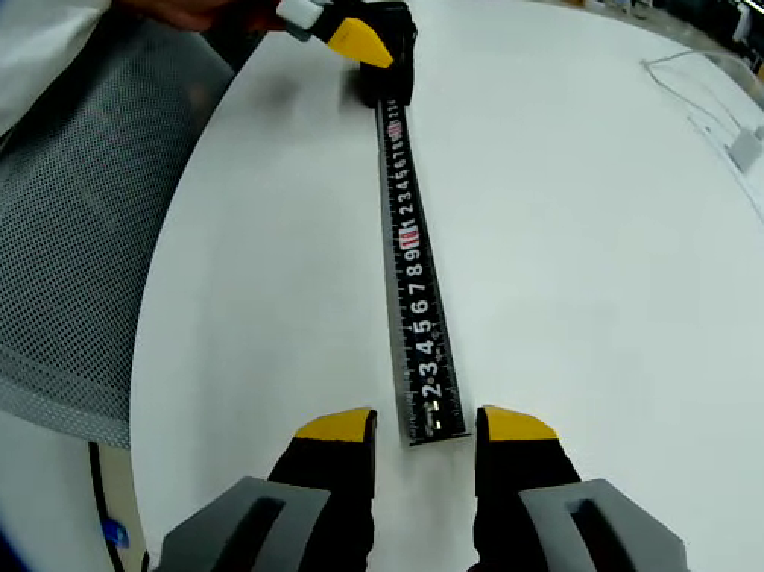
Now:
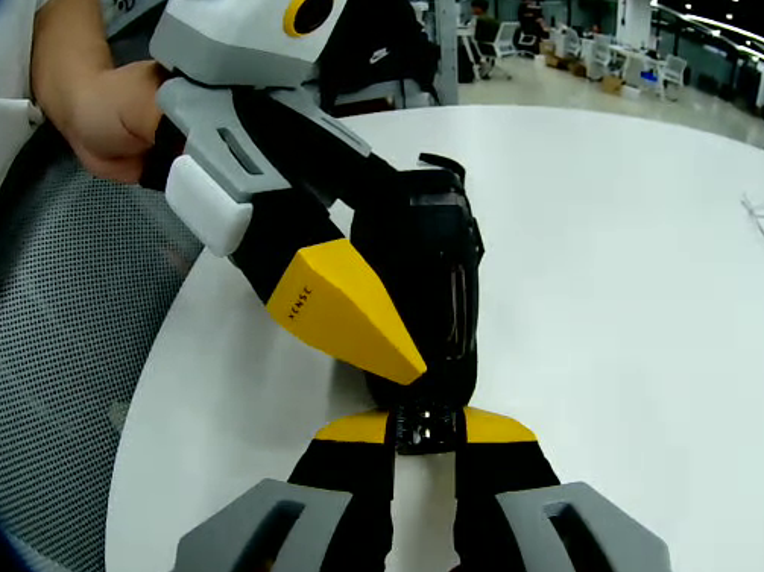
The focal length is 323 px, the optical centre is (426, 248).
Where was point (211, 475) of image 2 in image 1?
[258, 163]
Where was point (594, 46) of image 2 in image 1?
out of view
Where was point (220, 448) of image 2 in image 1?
[265, 148]
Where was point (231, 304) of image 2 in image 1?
[264, 95]
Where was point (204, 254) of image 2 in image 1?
[234, 83]
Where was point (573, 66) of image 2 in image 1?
out of view
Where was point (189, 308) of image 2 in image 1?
[231, 106]
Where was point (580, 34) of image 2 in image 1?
out of view
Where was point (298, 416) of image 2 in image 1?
[316, 122]
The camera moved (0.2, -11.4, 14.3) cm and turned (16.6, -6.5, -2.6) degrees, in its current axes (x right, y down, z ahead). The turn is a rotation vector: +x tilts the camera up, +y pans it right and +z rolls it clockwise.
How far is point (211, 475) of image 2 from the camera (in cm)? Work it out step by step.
Match in image 1: (258, 163)
Lens distortion: too large to triangulate
Depth by eye ≈ 10.0 cm
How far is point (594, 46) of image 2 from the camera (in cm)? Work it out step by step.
Match in image 1: out of view, so can't triangulate
Depth by eye ≈ 298.9 cm
